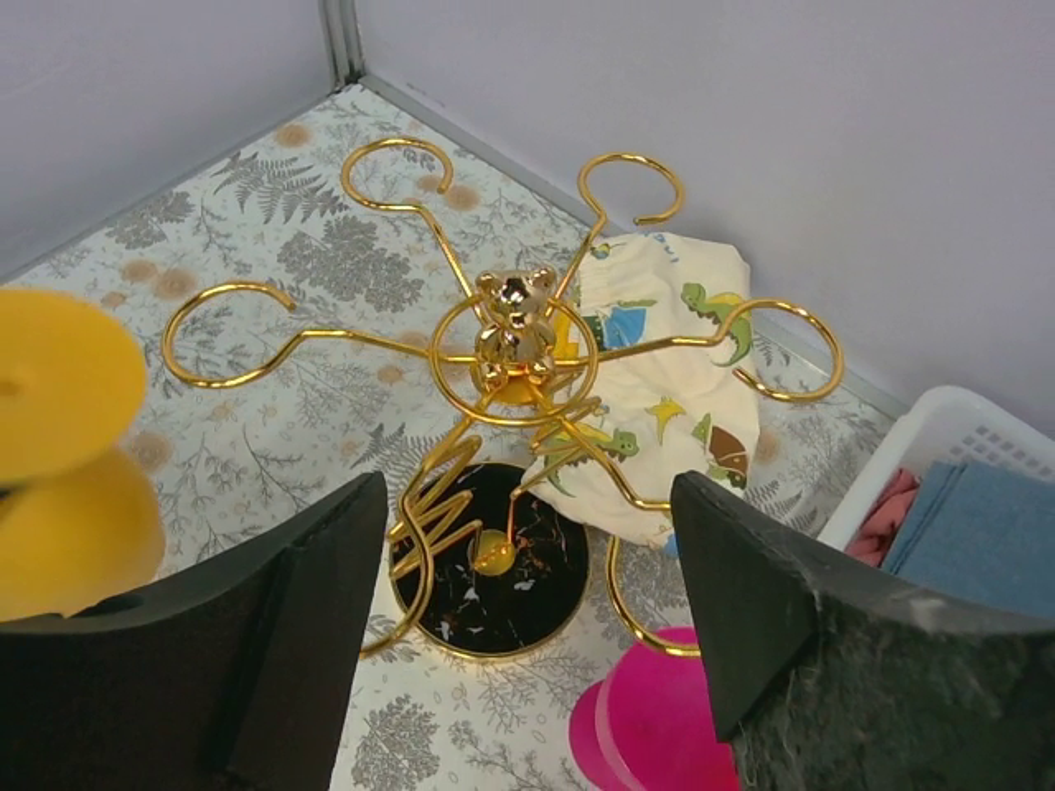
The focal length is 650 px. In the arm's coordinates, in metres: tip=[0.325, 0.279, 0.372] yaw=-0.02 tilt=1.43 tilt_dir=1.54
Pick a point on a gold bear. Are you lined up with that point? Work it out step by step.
Gold bear: at (515, 345)
Going straight down, the gripper lands at: (490, 697)
Gap right in the image: about -0.002 m
Gap up in the image: about 0.081 m
Image right, in the arm's axes = (cos(yaw), sin(yaw)) = (cos(-0.02), sin(-0.02)) = (1.000, -0.020)
Image up, in the arm's axes = (-sin(yaw), cos(yaw)) = (0.020, 1.000)
Move = gap right * image right + gap up * image up = -0.002 * (1.000, -0.020) + 0.081 * (0.020, 1.000) = (0.000, 0.081) m
New position = tip + move = (0.325, 0.279) + (0.000, 0.081) = (0.325, 0.360) m
Length of the move = sqrt(0.000^2 + 0.081^2) = 0.081 m
Lined up (within 0.02 m)? 0.081 >= 0.02, so no
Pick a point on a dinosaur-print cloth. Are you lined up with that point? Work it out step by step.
Dinosaur-print cloth: at (676, 412)
Going straight down, the gripper lands at: (490, 697)
Gap right in the image: about 0.148 m
Gap up in the image: about 0.217 m
Image right, in the arm's axes = (cos(yaw), sin(yaw)) = (cos(-0.02), sin(-0.02)) = (1.000, -0.020)
Image up, in the arm's axes = (-sin(yaw), cos(yaw)) = (0.020, 1.000)
Move = gap right * image right + gap up * image up = 0.148 * (1.000, -0.020) + 0.217 * (0.020, 1.000) = (0.152, 0.214) m
New position = tip + move = (0.325, 0.279) + (0.152, 0.214) = (0.477, 0.493) m
Length of the move = sqrt(0.152^2 + 0.214^2) = 0.262 m
Lined up (within 0.02 m)? 0.262 >= 0.02, so no
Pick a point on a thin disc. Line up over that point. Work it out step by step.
Thin disc: at (71, 363)
Going straight down, the gripper lands at: (490, 697)
Gap right in the image: about -0.153 m
Gap up in the image: about 0.064 m
Image right, in the arm's axes = (cos(yaw), sin(yaw)) = (cos(-0.02), sin(-0.02)) = (1.000, -0.020)
Image up, in the arm's axes = (-sin(yaw), cos(yaw)) = (0.020, 1.000)
Move = gap right * image right + gap up * image up = -0.153 * (1.000, -0.020) + 0.064 * (0.020, 1.000) = (-0.152, 0.067) m
New position = tip + move = (0.325, 0.279) + (-0.152, 0.067) = (0.173, 0.346) m
Length of the move = sqrt((-0.152)^2 + 0.067^2) = 0.166 m
Lined up to begin with (within 0.02 m)? 0.166 >= 0.02, so no
